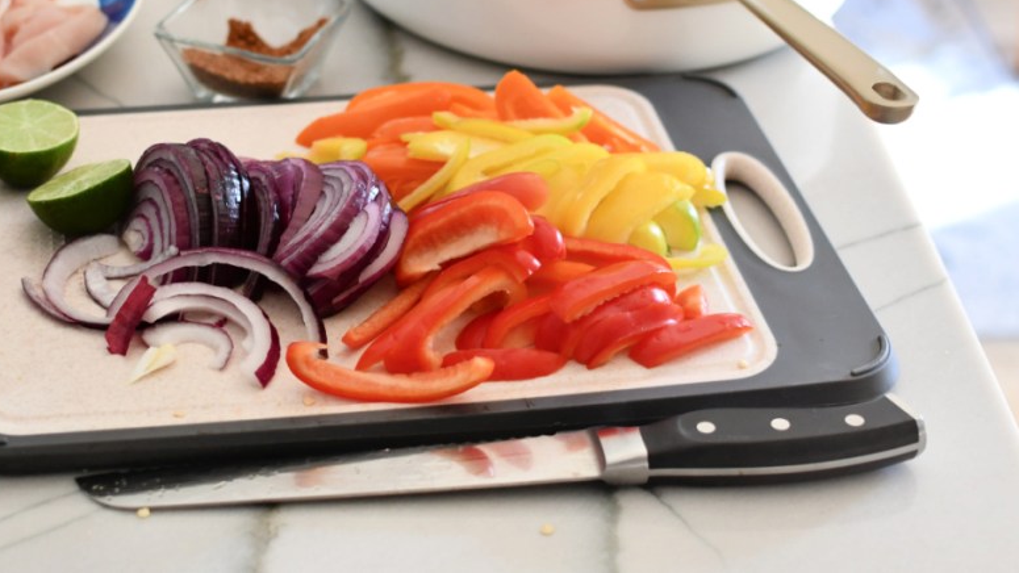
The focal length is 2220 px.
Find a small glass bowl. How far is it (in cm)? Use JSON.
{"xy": [251, 37], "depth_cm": 114.4}
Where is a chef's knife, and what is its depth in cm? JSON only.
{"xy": [555, 456], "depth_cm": 90.7}
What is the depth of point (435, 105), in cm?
107.6
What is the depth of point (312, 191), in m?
0.990
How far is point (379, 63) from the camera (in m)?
1.189
